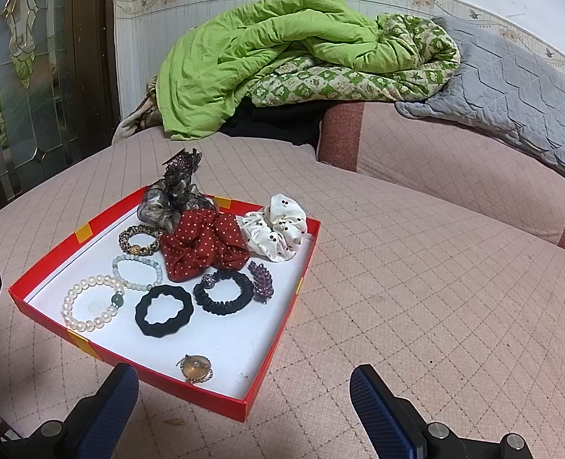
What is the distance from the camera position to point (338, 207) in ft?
1.639

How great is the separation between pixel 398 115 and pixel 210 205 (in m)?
0.545

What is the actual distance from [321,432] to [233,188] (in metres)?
0.418

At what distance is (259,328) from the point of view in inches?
9.90

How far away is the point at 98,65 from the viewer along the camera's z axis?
0.910 meters

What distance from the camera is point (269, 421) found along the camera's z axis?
0.591 ft

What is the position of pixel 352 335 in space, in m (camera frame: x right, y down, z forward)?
(0.067, 0.096, 0.264)

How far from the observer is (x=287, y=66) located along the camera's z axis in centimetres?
73.8

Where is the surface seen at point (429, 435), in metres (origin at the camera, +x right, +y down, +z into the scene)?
(0.043, 0.053, 0.062)

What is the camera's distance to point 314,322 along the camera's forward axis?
0.273m

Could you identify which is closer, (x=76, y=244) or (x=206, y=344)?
(x=206, y=344)

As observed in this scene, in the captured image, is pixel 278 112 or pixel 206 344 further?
pixel 278 112

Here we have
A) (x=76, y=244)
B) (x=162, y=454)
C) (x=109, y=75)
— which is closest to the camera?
(x=162, y=454)

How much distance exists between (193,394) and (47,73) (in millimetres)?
1135

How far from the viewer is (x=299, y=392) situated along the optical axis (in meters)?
0.204

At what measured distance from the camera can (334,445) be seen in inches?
6.61

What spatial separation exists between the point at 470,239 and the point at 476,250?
3.7 centimetres
